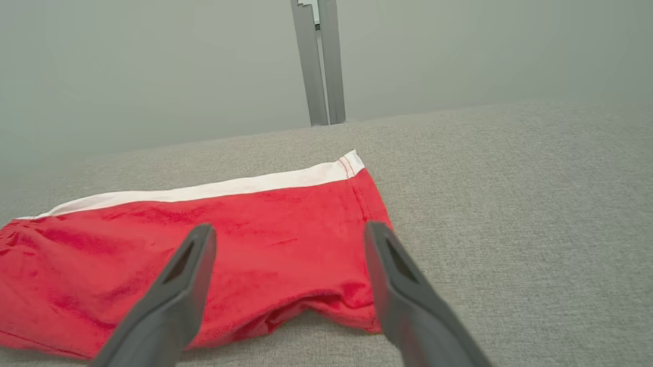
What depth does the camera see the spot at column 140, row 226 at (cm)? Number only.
28.5
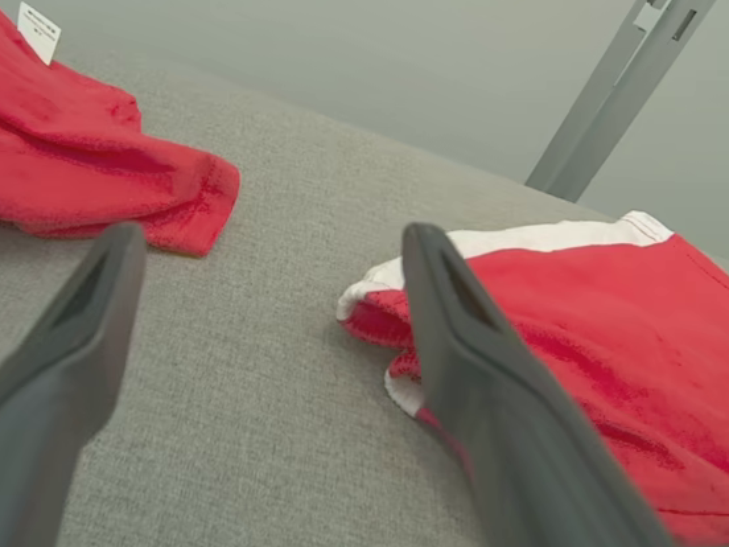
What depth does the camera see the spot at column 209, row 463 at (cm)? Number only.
21.9
